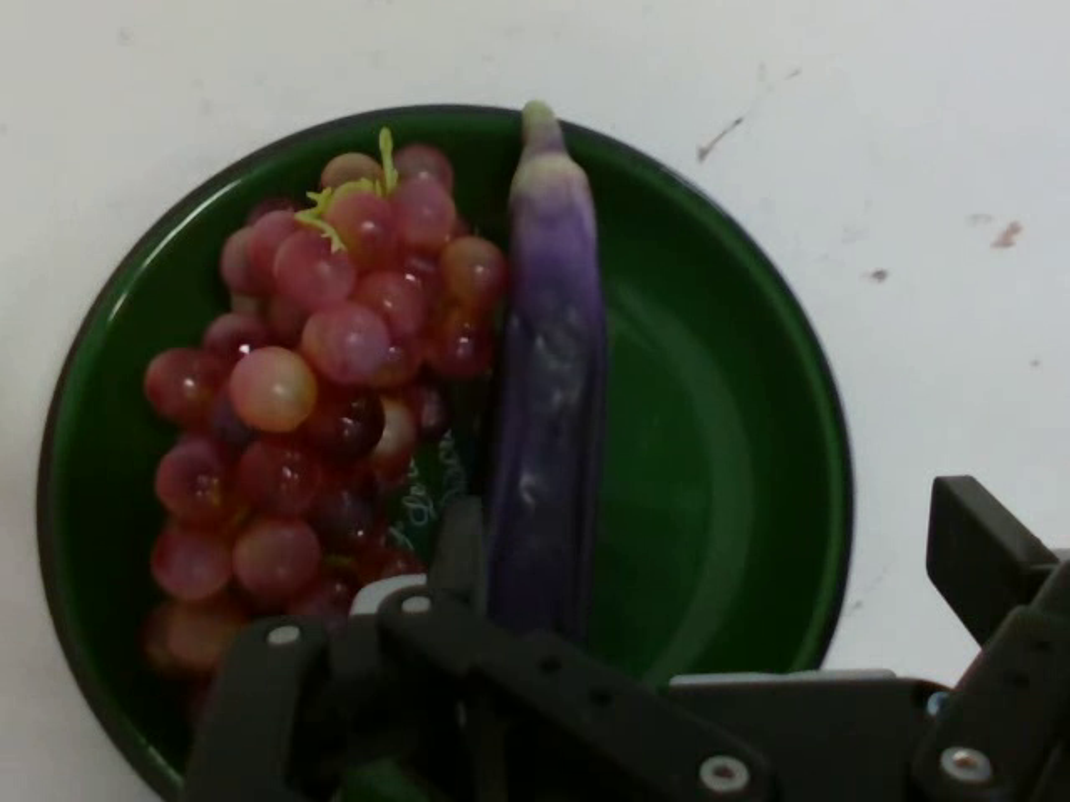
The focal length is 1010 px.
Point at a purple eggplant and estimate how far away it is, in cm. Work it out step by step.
Position in the image: (552, 391)
Edges: (501, 367), (606, 375)
Size in the image = sqrt((606 - 501)**2 + (375 - 367)**2) = 105 px
True size ~ 2.9 cm
Depth = focal length * true size / size in the image = 1010 * 2.9 / 105 = 27.9 cm
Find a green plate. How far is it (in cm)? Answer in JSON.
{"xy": [726, 492], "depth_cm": 30.8}
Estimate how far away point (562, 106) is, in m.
0.342
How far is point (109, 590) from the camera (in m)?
0.271
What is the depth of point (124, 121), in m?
0.329
